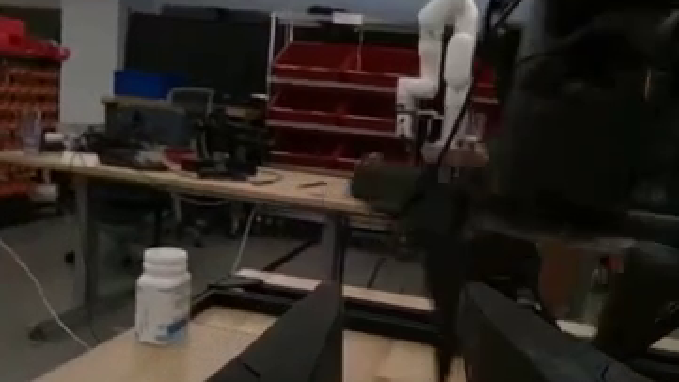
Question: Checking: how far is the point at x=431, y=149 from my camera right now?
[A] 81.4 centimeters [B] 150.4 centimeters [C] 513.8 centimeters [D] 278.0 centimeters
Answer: D

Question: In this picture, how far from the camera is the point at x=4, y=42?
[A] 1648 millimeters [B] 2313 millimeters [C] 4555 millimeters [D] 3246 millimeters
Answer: C

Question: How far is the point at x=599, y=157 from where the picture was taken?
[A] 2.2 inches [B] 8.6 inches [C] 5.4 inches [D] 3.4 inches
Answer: B

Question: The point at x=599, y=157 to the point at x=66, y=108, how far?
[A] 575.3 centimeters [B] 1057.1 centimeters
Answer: A

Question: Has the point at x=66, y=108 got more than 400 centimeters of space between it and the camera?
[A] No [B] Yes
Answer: B

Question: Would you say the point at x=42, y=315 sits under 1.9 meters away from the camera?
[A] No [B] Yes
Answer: A

